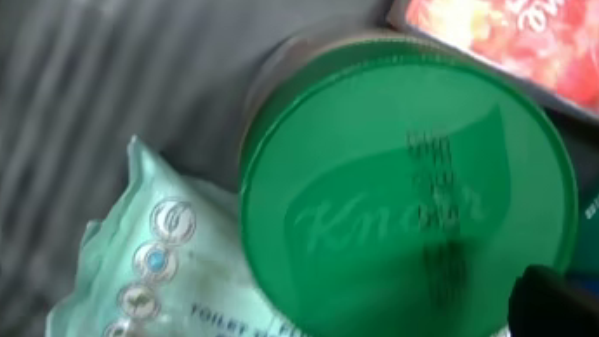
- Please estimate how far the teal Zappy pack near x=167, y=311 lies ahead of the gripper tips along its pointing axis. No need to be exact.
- 6 centimetres.
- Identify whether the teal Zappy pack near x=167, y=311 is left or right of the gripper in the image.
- Left.
